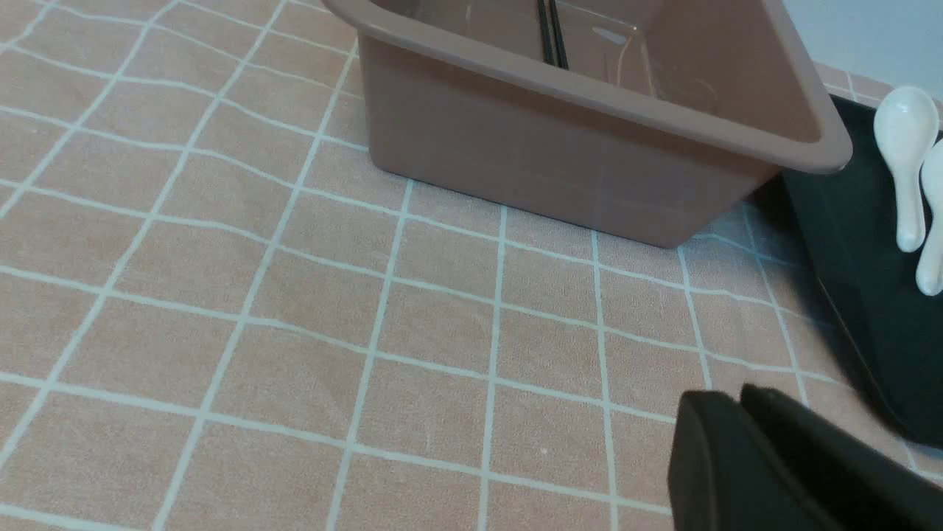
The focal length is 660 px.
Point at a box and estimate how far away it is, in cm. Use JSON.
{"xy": [552, 147], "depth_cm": 28.0}
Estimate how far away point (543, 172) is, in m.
0.296
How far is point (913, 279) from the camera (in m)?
0.383
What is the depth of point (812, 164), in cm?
25.8
